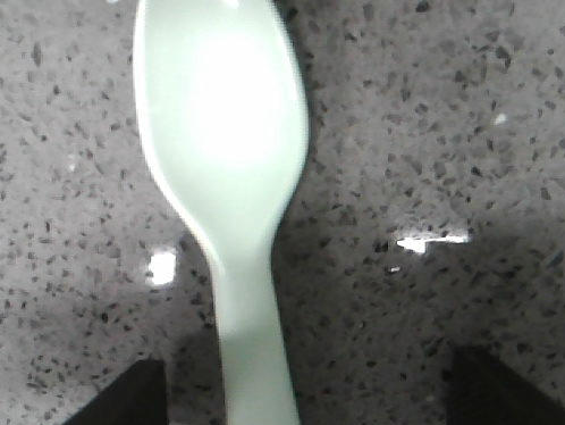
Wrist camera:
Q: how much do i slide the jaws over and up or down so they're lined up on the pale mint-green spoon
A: 1.6 cm left; 6.0 cm up
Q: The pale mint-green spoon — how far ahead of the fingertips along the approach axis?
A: 0.8 cm
